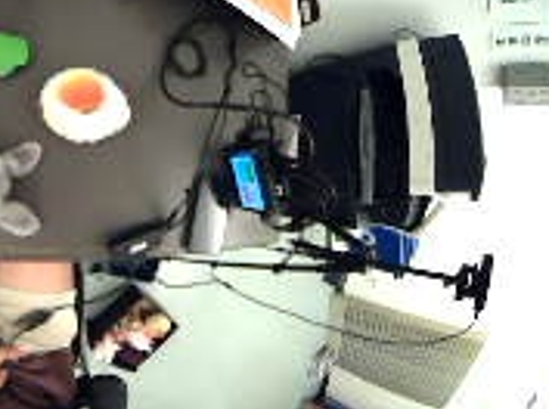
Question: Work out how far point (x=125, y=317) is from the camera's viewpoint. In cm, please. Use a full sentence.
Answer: Seen from the camera, point (x=125, y=317) lies at a depth of 86.4 cm.

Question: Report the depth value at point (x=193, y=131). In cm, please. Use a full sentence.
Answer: The z-distance from the camera to point (x=193, y=131) is 39.4 cm.

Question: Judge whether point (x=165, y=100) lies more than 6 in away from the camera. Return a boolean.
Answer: True

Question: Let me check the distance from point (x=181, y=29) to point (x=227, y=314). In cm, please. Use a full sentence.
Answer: The real-world distance between point (x=181, y=29) and point (x=227, y=314) is approximately 157.7 cm.

